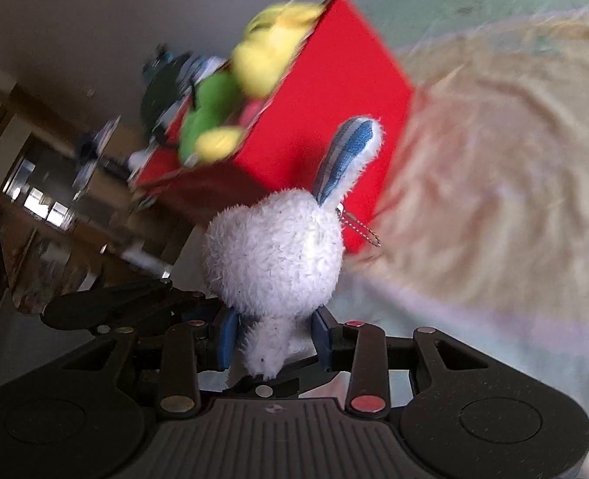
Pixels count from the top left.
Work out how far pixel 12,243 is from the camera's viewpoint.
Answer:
roughly 222.1 centimetres
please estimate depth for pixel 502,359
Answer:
roughly 14.4 centimetres
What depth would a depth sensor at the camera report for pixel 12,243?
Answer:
roughly 222.1 centimetres
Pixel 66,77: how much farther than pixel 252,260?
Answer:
roughly 124.9 centimetres
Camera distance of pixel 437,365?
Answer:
roughly 6.8 centimetres
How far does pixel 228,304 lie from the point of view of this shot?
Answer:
roughly 12.2 centimetres
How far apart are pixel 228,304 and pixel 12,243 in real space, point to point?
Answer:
roughly 337.0 centimetres
